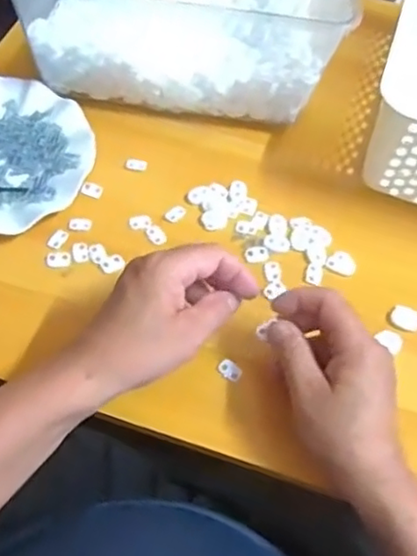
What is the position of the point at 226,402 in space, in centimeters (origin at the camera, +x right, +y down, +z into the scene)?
(1.3, 9.2, 46.7)

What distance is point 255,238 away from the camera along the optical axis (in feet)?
1.770

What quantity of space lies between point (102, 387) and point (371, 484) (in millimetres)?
171

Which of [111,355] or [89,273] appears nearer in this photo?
[111,355]

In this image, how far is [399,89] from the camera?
26.17 inches

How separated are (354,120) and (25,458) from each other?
45.4cm

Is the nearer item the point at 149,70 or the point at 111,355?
the point at 111,355

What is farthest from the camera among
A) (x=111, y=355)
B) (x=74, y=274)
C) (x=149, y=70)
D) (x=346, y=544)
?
(x=149, y=70)

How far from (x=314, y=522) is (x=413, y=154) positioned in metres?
0.301

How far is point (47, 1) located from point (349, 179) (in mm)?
346

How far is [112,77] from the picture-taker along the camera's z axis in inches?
21.99

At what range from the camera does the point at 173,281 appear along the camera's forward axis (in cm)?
39.3

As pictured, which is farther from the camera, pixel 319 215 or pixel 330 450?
pixel 319 215

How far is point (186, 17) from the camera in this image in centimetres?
64.8

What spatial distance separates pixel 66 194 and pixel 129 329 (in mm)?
197

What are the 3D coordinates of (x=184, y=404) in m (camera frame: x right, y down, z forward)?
(-0.018, 0.092, 0.460)

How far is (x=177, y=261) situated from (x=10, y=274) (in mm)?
171

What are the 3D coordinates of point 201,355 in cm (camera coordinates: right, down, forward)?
(-0.6, 5.8, 47.3)

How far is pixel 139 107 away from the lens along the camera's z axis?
604 millimetres

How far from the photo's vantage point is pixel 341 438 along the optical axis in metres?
0.393

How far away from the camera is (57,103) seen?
1.891 feet

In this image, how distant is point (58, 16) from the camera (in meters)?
0.588

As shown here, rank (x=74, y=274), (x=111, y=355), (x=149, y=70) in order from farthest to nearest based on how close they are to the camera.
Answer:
(x=149, y=70)
(x=74, y=274)
(x=111, y=355)
